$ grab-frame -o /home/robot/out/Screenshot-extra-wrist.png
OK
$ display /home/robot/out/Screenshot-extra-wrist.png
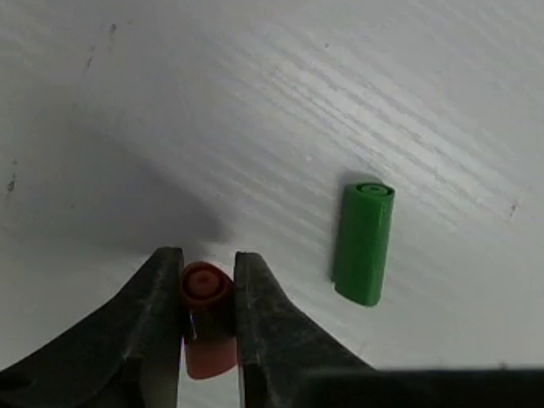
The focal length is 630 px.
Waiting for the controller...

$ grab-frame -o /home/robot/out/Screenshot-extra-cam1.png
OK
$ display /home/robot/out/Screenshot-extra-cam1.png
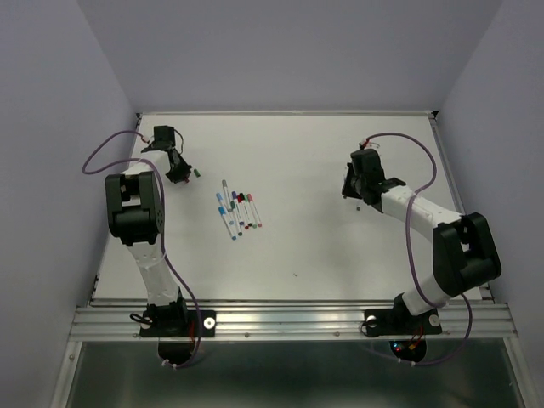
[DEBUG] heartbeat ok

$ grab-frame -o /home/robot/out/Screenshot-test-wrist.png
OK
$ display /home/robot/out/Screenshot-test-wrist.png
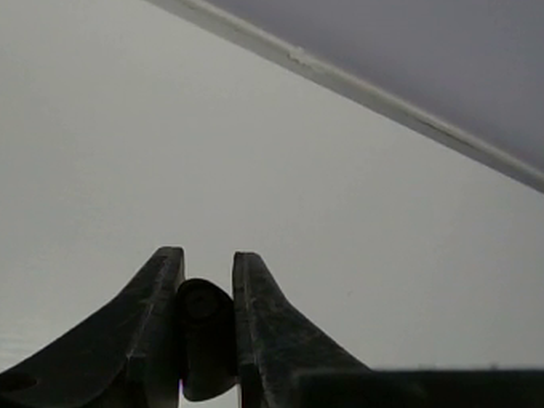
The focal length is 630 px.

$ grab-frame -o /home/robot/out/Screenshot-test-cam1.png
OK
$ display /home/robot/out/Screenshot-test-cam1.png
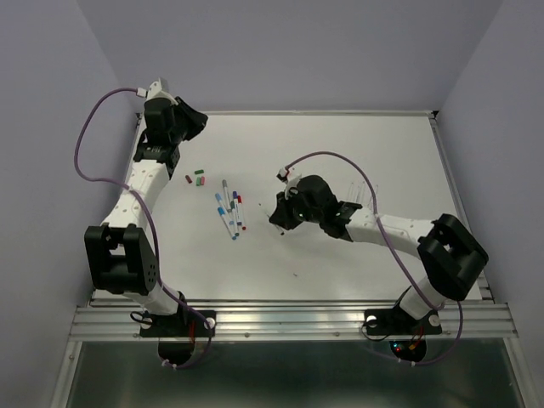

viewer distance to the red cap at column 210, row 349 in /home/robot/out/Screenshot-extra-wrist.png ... 5.4 inches
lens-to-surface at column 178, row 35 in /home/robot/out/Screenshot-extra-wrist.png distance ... 5.3 inches
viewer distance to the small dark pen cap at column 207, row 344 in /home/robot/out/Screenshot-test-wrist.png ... 4.9 inches
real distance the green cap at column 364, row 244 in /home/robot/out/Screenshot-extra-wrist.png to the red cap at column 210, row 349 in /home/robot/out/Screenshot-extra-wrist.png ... 1.9 inches
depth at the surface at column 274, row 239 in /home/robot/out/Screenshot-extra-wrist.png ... 6.3 inches
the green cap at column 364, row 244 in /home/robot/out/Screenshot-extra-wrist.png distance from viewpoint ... 6.3 inches
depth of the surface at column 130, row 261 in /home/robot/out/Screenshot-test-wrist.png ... 16.6 inches
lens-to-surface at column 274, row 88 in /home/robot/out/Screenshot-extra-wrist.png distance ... 5.7 inches
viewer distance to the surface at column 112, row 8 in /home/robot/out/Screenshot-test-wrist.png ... 17.9 inches
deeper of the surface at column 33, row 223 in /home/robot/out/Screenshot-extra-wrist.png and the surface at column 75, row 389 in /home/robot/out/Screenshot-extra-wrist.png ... the surface at column 33, row 223 in /home/robot/out/Screenshot-extra-wrist.png
